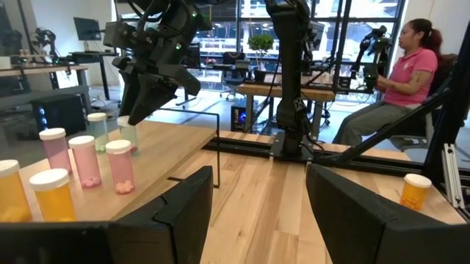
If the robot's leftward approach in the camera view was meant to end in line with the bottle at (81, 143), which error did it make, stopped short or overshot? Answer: stopped short
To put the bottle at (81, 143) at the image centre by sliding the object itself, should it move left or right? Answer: right
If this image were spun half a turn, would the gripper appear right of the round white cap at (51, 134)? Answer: no
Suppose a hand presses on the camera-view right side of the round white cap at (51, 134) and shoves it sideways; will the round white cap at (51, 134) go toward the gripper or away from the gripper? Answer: away from the gripper
